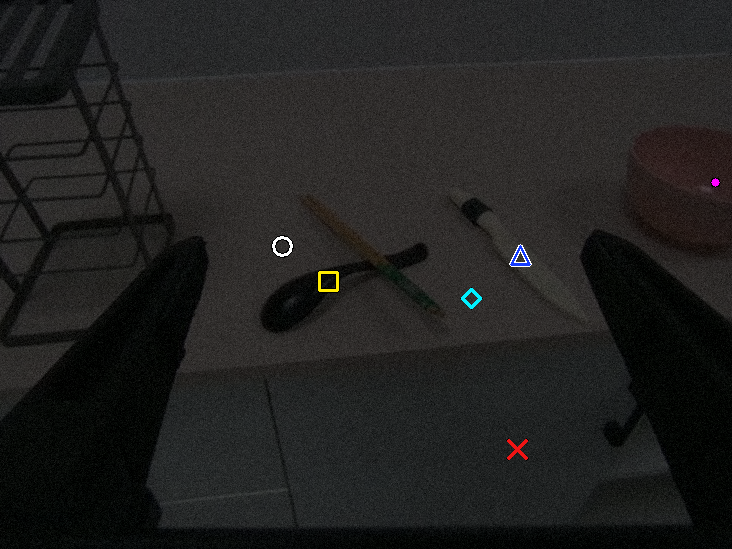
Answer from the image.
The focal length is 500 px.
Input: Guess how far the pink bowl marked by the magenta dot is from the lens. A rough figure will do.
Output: 0.52 meters
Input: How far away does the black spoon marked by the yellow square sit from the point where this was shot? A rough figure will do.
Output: 0.41 meters
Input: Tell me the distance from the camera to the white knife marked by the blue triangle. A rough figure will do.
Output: 0.46 meters
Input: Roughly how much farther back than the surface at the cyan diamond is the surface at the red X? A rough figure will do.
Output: 0.11 meters
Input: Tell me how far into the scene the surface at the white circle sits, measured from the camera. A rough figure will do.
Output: 0.48 meters
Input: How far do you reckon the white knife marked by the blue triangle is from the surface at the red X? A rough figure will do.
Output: 0.22 meters
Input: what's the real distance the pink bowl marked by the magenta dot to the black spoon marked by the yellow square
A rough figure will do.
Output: 0.42 meters
